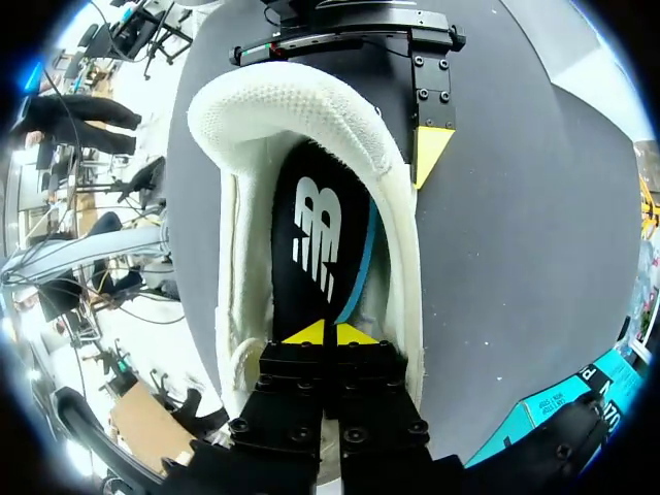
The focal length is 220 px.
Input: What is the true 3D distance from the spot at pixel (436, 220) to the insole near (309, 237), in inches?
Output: 3.4
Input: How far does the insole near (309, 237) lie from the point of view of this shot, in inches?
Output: 5.2
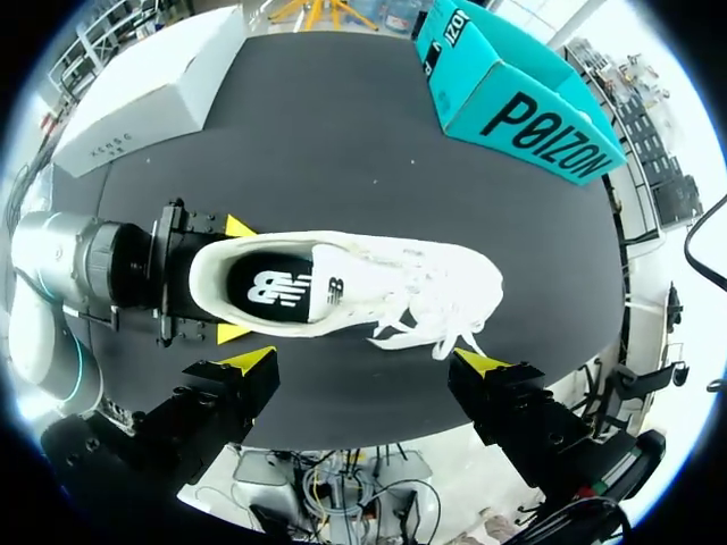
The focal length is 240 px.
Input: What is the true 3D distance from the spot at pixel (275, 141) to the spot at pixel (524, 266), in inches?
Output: 15.1
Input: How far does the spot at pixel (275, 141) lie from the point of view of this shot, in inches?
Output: 10.2
